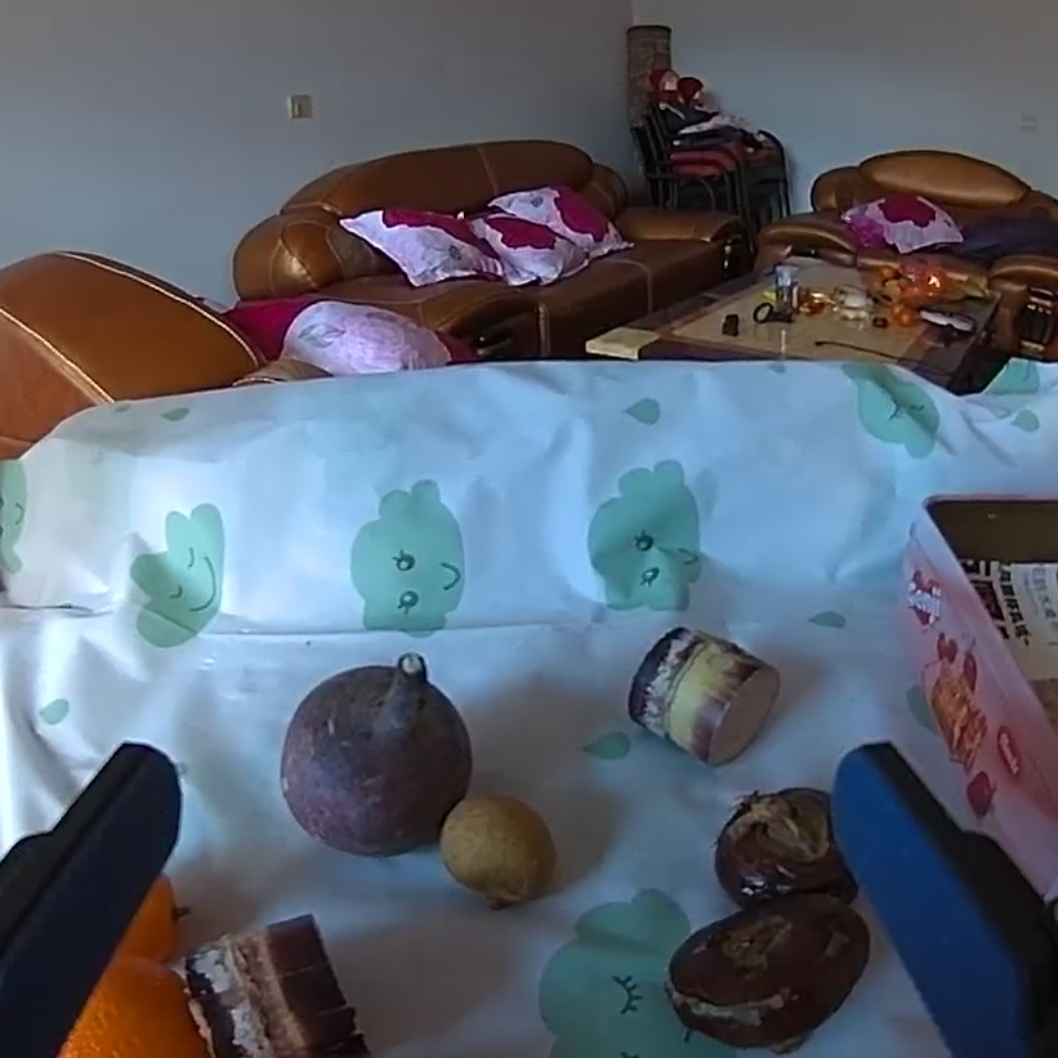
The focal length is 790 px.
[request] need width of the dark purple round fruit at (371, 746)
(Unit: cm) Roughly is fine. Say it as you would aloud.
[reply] five centimetres
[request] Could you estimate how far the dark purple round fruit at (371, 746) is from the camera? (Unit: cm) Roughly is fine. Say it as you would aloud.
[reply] eighteen centimetres
